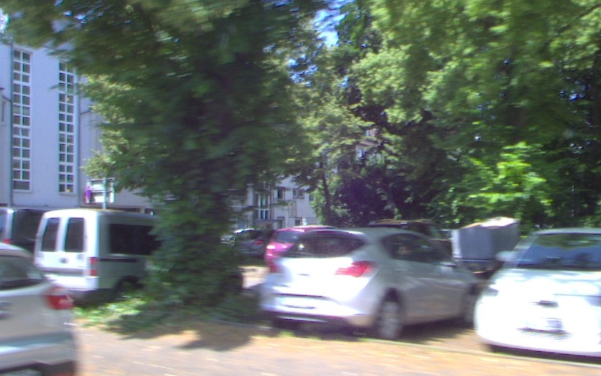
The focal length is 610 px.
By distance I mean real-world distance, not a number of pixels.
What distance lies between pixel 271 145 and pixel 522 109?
38.7 ft

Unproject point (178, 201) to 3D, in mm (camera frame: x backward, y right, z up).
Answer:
(-10140, -1976, -221)

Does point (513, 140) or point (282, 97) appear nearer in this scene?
point (282, 97)

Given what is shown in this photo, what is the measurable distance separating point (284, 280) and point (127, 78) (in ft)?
11.7

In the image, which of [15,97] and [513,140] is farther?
[15,97]

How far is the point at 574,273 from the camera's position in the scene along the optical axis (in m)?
6.51

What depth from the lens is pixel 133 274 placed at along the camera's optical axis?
10428 mm

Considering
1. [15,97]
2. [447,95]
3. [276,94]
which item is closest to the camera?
[276,94]

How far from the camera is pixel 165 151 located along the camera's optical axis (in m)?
9.45

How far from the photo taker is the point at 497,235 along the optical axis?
16.7 metres

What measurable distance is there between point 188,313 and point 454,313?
156 inches

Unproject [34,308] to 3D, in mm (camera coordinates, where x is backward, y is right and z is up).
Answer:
(-4835, -2051, -905)

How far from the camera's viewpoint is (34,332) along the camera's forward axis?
4.79 meters

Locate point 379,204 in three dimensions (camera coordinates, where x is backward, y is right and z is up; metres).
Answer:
(-42.59, 5.62, -1.12)

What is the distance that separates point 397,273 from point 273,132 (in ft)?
8.88

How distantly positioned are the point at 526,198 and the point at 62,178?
29.8 meters

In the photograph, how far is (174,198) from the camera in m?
11.2

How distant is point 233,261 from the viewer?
33.5ft

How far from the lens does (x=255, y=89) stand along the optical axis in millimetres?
9416

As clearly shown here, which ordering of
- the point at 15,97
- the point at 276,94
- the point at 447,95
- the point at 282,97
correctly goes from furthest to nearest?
the point at 15,97 → the point at 447,95 → the point at 276,94 → the point at 282,97

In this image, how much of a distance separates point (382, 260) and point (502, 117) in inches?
535

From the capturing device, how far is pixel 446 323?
1012 cm

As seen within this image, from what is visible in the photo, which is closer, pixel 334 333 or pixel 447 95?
pixel 334 333
